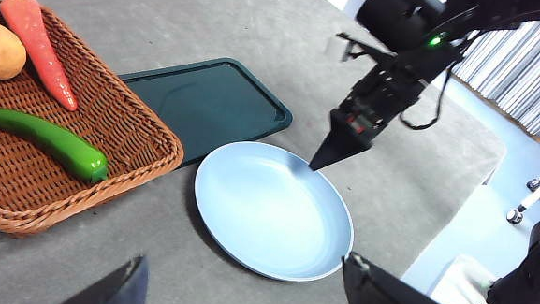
Should a centred tool travel towards or away from the right side of the frame to grab the wicker basket @ (x=133, y=173)? away from
If the pepper @ (x=36, y=134) were knocked straight sideways toward the farther of the photo's left and right edges, which edge would it head for, right or left? right
In a list sorted by increasing x-coordinate, would an object exactly at the image centre come before or after the red-orange fruit @ (x=39, y=42)? after
Would the pepper @ (x=36, y=134) mostly fit inside a crop of the image's left half? yes
